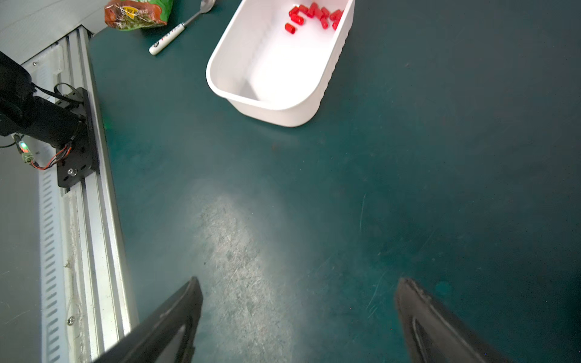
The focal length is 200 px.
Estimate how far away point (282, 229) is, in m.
0.268
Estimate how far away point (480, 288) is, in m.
0.211
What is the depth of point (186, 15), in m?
0.456
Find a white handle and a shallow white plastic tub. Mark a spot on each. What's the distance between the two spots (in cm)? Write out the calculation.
White handle: at (162, 43), depth ~ 42.2 cm
Shallow white plastic tub: at (269, 70), depth ~ 35.5 cm
Gap in the image plane ~ 24.7 cm
Depth gap = 42.2 - 35.5 = 6.7 cm
Distance = sqrt(gap in the image plane**2 + depth gap**2) = sqrt(24.7**2 + 6.7**2) = 25.6 cm
